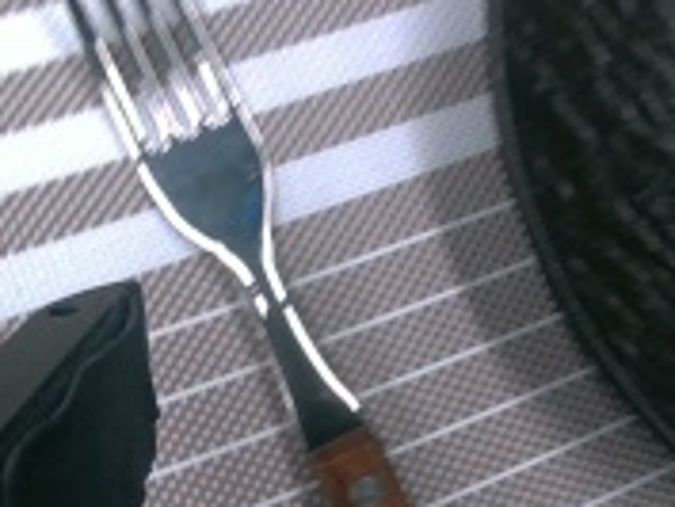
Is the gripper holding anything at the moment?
No, the visible dark gripper finger doesn't appear to be holding anything.
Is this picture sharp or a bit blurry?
It is rather soft and blurry, with little fine detail.
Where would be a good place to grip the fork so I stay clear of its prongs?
By its brown handle
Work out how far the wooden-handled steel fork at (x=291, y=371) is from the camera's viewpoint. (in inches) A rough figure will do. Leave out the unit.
6
